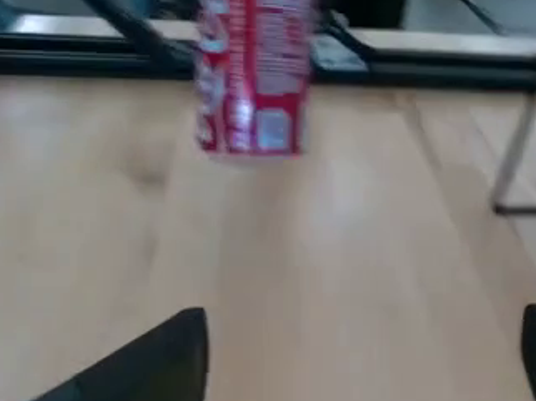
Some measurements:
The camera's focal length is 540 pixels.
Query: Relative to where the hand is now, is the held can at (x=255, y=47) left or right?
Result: Going by the photo, left.
